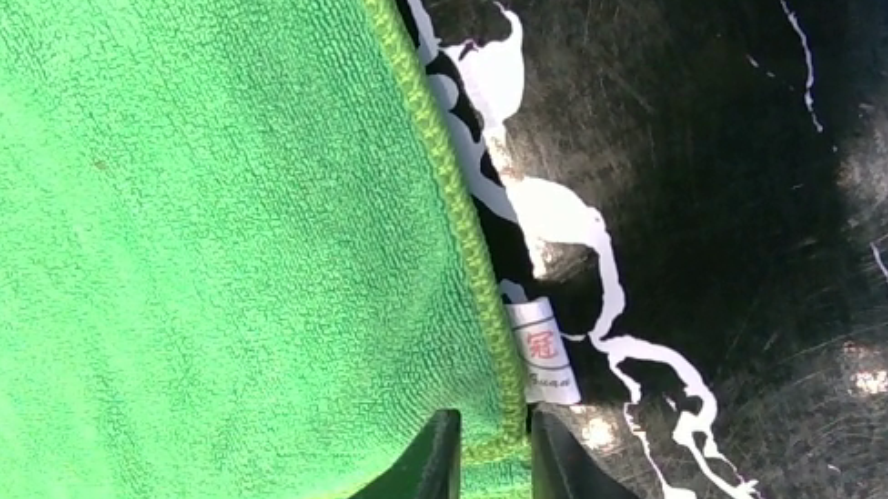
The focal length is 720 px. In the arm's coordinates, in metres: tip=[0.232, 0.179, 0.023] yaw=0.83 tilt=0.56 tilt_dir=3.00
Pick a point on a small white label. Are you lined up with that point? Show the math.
Small white label: pixel (546, 348)
Going straight down, the gripper lands at: (506, 411)
Offset right in the image ≈ 0.007 m
Offset up in the image ≈ 0.015 m
Image right, in the arm's axes = (cos(yaw), sin(yaw)) = (cos(0.83), sin(0.83)) = (0.675, 0.738)
Image up, in the arm's axes = (-sin(yaw), cos(yaw)) = (-0.738, 0.675)
Move = offset right × image right + offset up × image up = 0.007 × (0.675, 0.738) + 0.015 × (-0.738, 0.675) = (-0.006, 0.015) m
New position = tip + move = (0.232, 0.179) + (-0.006, 0.015) = (0.226, 0.194) m
Distance to move = √((-0.006)² + 0.015²) = 0.016 m
Lined up (within 0.02 m)? 0.016 < 0.02, so yes
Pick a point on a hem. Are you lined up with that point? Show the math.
Hem: pixel (512, 383)
Going straight down, the gripper lands at: (506, 411)
Offset right in the image ≈ 0.001 m
Offset up in the image ≈ 0.008 m
Image right, in the arm's axes = (cos(yaw), sin(yaw)) = (cos(0.83), sin(0.83)) = (0.675, 0.738)
Image up, in the arm's axes = (-sin(yaw), cos(yaw)) = (-0.738, 0.675)
Move = offset right × image right + offset up × image up = 0.001 × (0.675, 0.738) + 0.008 × (-0.738, 0.675) = (-0.005, 0.006) m
New position = tip + move = (0.232, 0.179) + (-0.005, 0.006) = (0.227, 0.185) m
Distance to move = √((-0.005)² + 0.006²) = 0.008 m
Lined up (within 0.02 m)? 0.008 < 0.02, so yes
